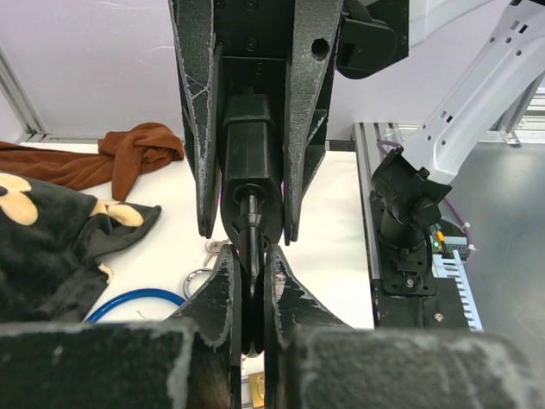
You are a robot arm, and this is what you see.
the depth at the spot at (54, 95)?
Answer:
778mm
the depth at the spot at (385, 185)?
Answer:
483mm
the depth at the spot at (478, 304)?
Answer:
493mm
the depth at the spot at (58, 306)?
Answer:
485mm
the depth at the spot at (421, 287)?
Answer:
501mm
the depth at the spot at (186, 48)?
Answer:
158mm
